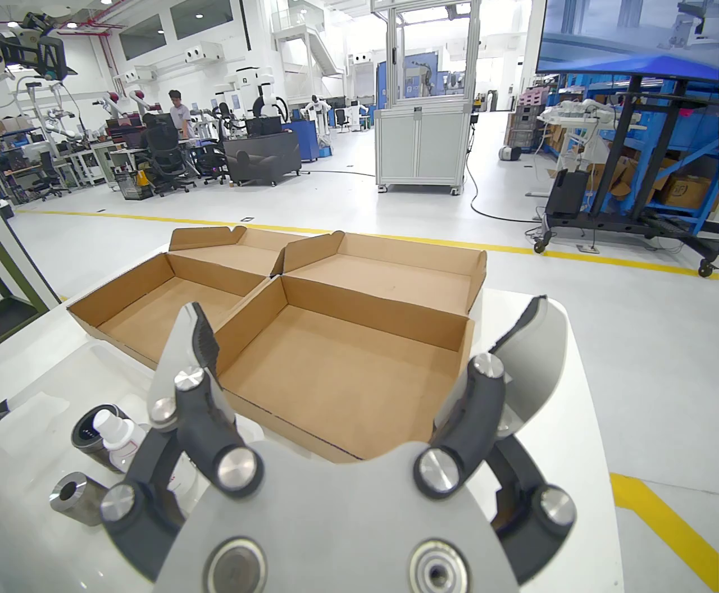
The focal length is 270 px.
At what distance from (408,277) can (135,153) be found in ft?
17.361

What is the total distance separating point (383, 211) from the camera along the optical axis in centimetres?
257.9

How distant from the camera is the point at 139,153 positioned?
13.288 ft

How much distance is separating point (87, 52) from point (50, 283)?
25.980 feet

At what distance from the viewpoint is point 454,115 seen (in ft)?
7.325

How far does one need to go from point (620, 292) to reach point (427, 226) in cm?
130.2

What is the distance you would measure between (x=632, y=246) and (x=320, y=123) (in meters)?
5.033

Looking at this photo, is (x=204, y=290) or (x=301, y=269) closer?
(x=301, y=269)

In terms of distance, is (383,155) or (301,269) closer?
(301,269)

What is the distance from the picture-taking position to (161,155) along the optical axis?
3926mm

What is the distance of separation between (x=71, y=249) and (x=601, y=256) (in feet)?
15.028

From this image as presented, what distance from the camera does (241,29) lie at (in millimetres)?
5976

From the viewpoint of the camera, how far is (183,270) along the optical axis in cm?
60.0

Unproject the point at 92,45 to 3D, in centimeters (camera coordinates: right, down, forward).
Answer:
(-626.4, -606.9, 592.7)

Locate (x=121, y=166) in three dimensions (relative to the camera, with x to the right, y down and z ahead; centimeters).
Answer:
(-356.8, -194.9, 411.9)

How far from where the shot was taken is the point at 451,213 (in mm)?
2412

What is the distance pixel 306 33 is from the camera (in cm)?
575.4

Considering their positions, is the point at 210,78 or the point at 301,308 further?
the point at 210,78

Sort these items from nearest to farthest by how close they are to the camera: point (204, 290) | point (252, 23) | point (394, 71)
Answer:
point (204, 290), point (394, 71), point (252, 23)

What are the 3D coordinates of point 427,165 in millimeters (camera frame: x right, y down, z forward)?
(779, -1185, 2547)

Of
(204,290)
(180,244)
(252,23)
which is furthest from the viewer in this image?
(252,23)

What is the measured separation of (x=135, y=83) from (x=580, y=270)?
972.3 centimetres

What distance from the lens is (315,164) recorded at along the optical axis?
4.901 metres
